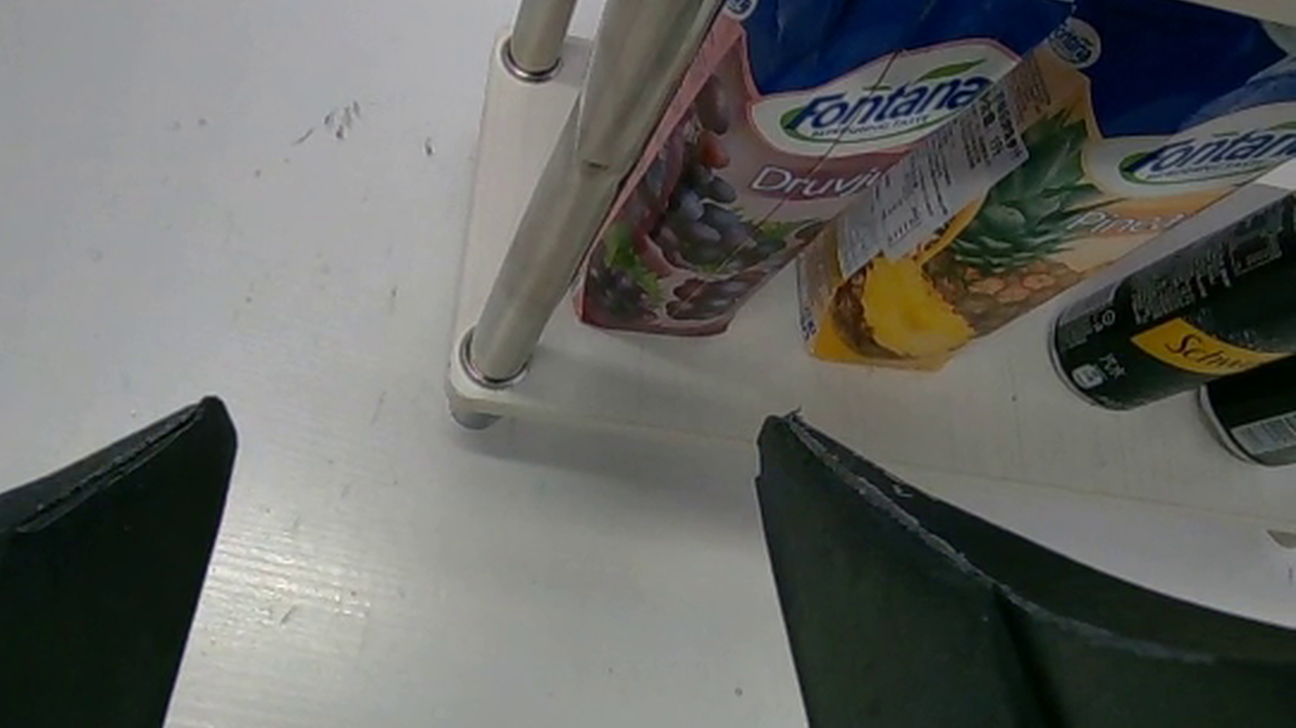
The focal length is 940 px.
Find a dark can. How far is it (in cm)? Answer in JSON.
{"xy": [1208, 313], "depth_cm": 37.0}
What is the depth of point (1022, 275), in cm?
32.9
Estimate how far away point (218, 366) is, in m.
0.44
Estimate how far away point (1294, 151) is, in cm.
26.2
